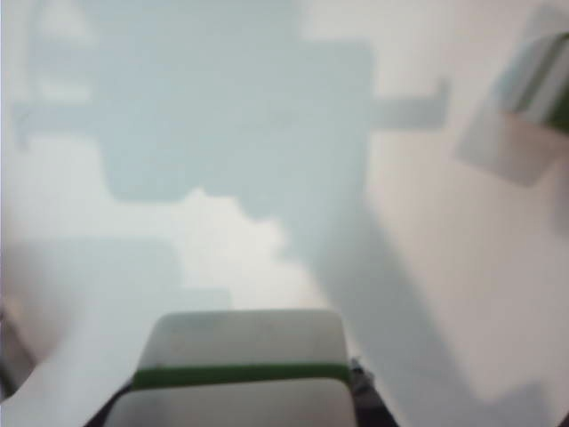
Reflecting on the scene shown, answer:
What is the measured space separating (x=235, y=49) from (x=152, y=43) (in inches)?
1.35

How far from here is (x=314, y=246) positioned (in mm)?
199

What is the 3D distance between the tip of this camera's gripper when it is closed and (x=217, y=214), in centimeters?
10.8

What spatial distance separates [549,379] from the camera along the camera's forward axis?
22.9 cm

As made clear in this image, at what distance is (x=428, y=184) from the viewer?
0.191m

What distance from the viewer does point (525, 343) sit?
221mm

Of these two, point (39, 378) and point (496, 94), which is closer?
point (496, 94)

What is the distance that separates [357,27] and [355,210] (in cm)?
8.0

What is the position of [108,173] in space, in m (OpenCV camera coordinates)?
(-0.084, -0.019, 0.185)

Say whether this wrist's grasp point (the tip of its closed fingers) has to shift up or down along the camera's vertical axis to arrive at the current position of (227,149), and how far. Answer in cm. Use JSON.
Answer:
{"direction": "up", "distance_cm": 6.7}

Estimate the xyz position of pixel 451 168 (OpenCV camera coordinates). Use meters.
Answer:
(0.074, -0.021, 0.189)

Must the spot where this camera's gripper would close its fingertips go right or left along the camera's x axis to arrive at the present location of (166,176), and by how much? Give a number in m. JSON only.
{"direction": "left", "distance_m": 0.049}

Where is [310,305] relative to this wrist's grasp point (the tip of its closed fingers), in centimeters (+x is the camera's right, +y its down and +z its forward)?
(1.9, 0.9, 11.5)

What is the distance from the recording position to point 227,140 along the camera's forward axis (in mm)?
182

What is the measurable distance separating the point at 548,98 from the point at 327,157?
90 millimetres

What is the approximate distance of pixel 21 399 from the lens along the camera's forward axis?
8.78 inches

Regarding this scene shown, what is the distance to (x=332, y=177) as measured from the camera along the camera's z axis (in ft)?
0.619

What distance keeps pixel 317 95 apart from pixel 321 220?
58 millimetres

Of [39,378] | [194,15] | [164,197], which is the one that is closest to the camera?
[194,15]

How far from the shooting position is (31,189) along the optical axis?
0.187m

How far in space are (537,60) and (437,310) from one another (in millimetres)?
126

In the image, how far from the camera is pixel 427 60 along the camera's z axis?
0.173 metres

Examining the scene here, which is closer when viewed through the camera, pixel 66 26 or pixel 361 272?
pixel 66 26

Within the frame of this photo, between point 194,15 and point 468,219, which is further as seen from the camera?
point 468,219

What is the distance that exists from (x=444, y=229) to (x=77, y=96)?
178 millimetres

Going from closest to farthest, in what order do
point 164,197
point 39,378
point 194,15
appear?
point 194,15
point 164,197
point 39,378

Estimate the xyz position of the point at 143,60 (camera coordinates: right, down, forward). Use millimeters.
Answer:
(-62, -65, 171)
